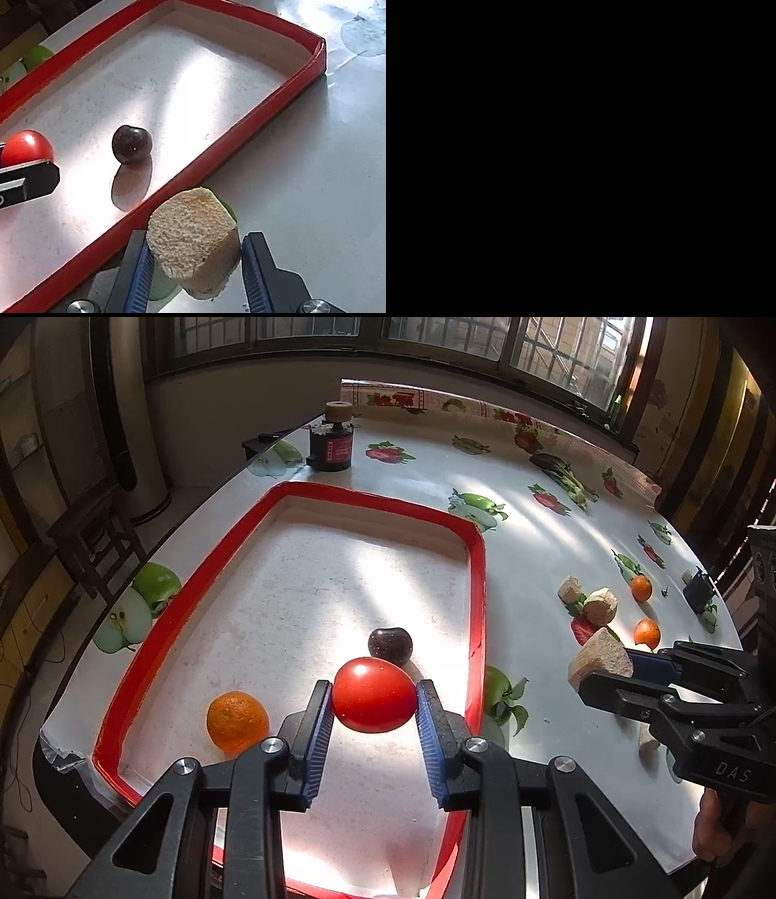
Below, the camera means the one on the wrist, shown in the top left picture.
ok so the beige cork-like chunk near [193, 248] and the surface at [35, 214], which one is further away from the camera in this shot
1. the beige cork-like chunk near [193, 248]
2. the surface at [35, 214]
2
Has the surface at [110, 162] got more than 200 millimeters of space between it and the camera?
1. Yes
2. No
1
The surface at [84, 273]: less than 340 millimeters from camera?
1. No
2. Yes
2
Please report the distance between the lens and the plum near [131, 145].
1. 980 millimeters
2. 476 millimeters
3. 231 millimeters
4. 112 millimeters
3
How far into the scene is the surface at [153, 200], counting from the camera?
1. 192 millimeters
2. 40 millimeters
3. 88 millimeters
1
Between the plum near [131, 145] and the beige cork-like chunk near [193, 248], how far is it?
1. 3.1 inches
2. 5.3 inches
2
